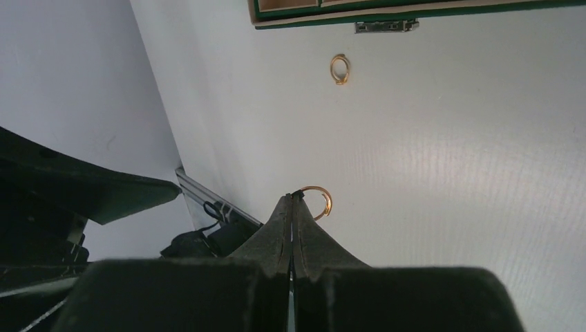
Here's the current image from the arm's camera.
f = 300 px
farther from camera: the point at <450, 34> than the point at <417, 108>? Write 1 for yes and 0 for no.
0
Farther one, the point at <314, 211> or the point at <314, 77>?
the point at <314, 211>
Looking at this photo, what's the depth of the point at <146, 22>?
542mm
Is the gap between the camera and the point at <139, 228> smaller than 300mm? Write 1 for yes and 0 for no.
0
